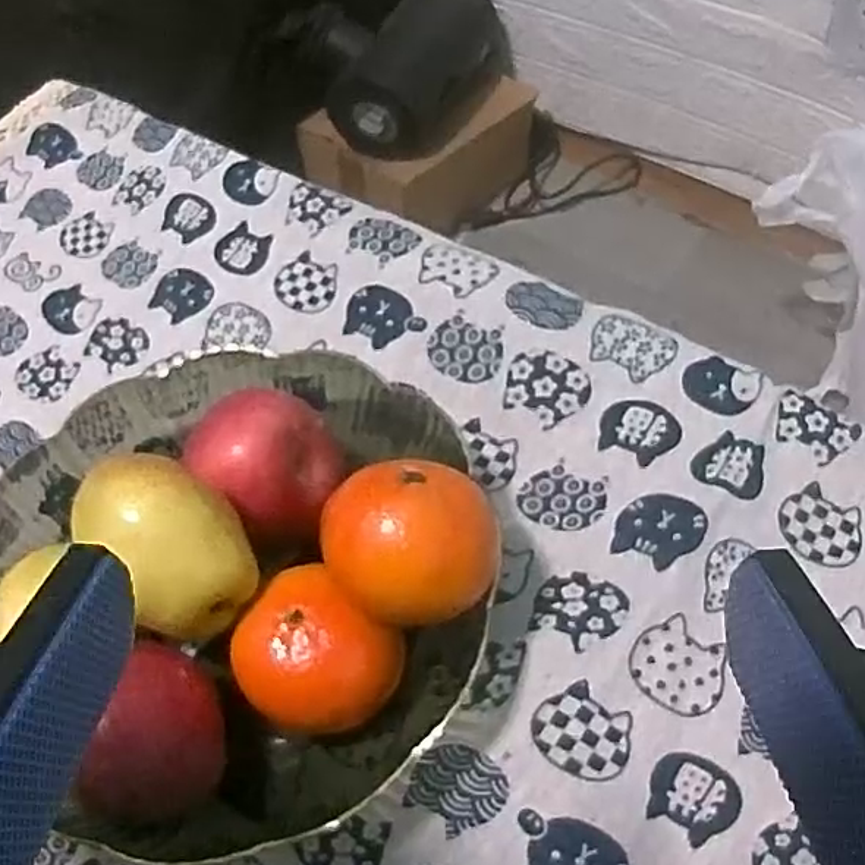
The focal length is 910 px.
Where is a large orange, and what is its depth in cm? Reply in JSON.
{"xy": [408, 528], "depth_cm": 30.0}
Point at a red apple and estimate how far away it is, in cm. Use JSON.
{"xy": [156, 760], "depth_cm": 28.6}
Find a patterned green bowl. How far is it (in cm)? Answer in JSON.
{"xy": [286, 792], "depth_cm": 32.4}
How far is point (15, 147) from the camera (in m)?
0.613
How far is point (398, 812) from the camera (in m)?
0.306
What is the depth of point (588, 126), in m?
1.063
